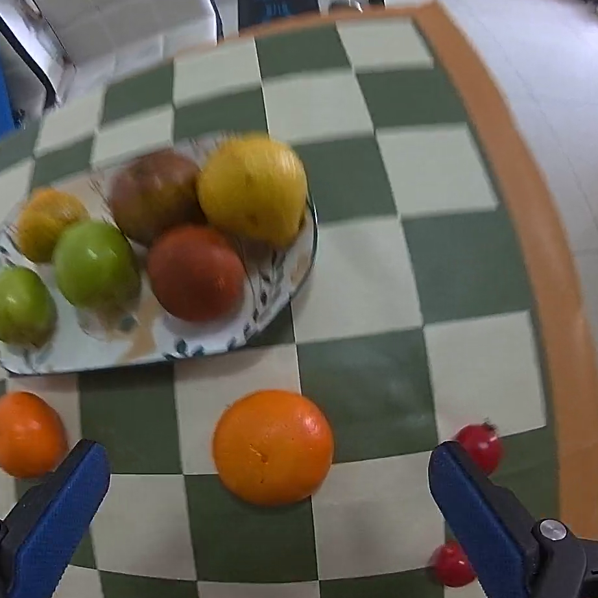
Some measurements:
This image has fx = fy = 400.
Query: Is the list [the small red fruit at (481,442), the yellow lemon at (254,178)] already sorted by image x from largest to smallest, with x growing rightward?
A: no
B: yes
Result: B
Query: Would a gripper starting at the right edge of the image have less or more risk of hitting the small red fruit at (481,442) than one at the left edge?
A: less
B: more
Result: B
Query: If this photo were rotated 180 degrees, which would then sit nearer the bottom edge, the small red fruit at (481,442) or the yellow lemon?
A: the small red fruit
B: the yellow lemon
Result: B
